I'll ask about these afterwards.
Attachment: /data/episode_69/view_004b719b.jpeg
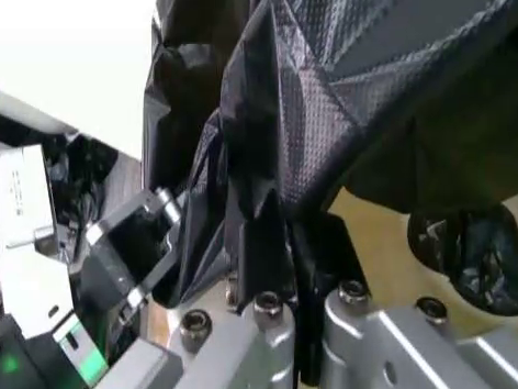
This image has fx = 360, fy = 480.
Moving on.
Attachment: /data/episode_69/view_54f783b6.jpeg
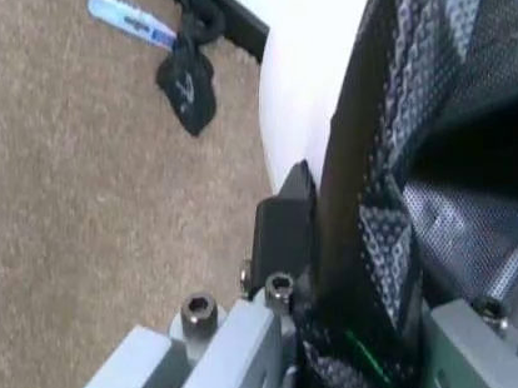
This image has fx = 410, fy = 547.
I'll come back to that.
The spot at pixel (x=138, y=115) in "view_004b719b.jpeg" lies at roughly 79.3 cm from the camera.
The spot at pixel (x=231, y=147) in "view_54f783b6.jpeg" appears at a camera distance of 54.9 cm.
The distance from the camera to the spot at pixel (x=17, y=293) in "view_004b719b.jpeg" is 17.1 cm.
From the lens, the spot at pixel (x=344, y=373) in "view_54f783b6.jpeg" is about 8.7 cm away.
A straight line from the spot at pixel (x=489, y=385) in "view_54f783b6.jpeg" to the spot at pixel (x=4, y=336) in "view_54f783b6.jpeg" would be 40.9 cm long.
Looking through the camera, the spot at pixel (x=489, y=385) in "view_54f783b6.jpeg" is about 6.5 cm away.
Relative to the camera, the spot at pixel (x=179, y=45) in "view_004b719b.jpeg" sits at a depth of 21.2 cm.
